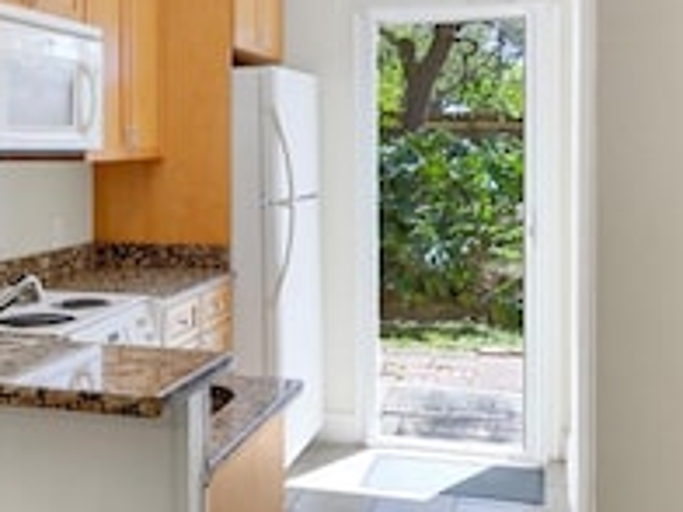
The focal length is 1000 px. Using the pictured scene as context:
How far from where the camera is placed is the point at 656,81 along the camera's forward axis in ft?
6.98

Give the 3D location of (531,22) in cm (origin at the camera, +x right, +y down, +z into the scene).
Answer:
(83, -106, 450)

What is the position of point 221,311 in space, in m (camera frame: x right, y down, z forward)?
(-0.49, 0.21, 4.00)

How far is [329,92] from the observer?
4710 mm

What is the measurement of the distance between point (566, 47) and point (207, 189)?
5.64 ft

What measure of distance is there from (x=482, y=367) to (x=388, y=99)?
1.39 meters

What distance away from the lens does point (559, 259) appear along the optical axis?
4563 millimetres

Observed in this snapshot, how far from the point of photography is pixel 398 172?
191 inches

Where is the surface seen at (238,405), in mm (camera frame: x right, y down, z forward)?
(-214, 295, 2029)

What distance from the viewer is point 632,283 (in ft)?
7.13

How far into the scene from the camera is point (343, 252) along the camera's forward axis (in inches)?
188

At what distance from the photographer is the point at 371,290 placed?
479 centimetres

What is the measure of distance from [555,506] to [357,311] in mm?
1256

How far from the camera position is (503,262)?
16.0 feet

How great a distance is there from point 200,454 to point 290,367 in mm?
2734

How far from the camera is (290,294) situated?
13.9ft

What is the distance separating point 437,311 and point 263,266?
121 cm

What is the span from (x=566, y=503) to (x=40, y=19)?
106 inches
